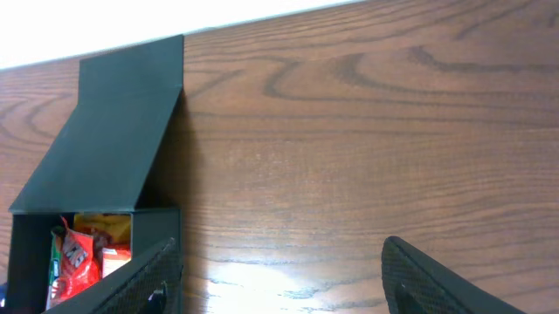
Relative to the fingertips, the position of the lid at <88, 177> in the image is higher.
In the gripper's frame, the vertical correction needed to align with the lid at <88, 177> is 9.6 centimeters down.
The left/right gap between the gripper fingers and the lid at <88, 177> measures 23.2 centimeters left.
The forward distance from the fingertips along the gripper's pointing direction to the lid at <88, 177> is 22.8 centimeters.
